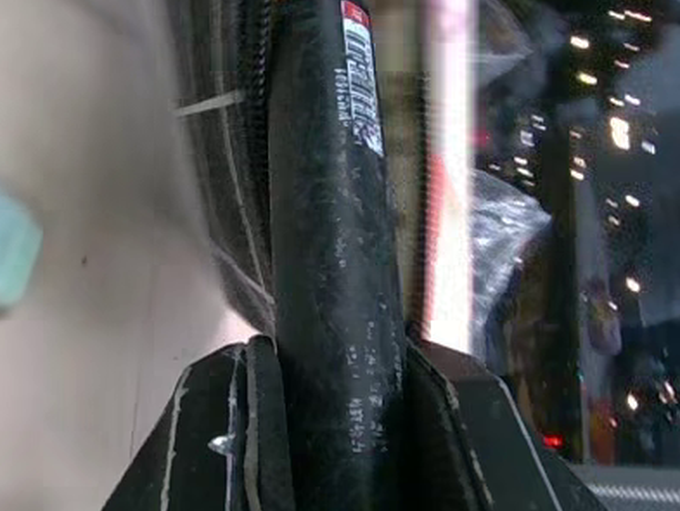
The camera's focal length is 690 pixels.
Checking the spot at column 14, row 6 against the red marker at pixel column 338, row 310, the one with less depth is the red marker at pixel column 338, row 310.
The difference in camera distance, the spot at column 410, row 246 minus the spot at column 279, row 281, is 27 millimeters.
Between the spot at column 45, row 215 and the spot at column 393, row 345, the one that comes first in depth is the spot at column 393, row 345.
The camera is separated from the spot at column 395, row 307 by 89 millimeters.
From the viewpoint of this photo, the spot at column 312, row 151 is 98 millimeters away.
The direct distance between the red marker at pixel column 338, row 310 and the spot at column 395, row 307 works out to 9 millimeters.
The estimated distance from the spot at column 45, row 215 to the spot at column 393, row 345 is 122 millimeters.
